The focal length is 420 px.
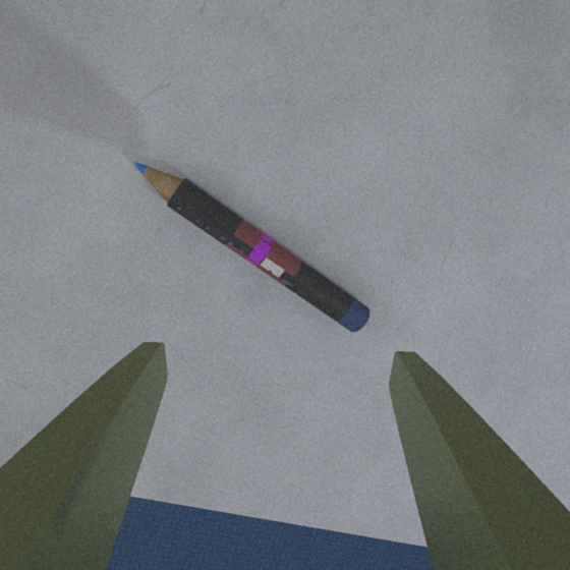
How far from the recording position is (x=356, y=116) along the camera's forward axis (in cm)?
20.9

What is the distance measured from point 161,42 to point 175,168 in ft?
0.182

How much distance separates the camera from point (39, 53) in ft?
0.614

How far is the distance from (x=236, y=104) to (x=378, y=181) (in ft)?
0.265

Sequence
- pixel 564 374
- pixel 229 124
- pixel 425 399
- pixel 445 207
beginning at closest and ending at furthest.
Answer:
pixel 425 399 → pixel 229 124 → pixel 445 207 → pixel 564 374

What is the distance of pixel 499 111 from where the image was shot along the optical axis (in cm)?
21.6

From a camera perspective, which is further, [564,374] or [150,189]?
[564,374]

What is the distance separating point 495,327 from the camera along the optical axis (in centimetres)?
24.9

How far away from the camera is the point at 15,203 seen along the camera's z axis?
202 mm

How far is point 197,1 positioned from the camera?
189 millimetres

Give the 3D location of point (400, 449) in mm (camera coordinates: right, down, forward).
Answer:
(73, 103, 264)

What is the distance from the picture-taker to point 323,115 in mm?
207

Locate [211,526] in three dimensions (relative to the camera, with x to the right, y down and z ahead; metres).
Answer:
(-0.209, 0.684, 1.189)

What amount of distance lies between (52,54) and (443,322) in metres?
0.239

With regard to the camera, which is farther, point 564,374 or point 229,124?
point 564,374

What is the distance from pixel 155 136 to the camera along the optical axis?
0.660 ft

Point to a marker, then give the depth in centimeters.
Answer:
(257,248), 20.4 centimeters

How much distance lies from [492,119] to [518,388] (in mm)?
161
